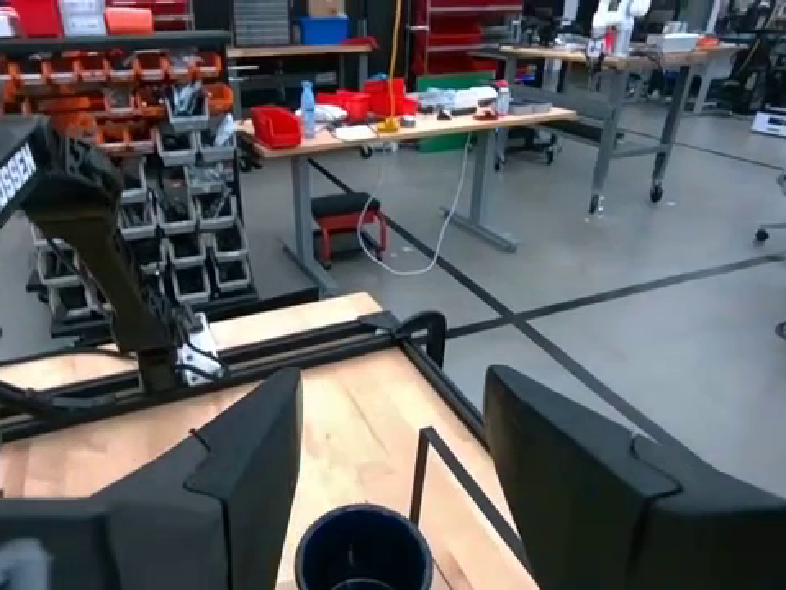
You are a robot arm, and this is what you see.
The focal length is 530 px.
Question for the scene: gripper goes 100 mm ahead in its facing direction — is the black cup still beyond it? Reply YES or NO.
YES.
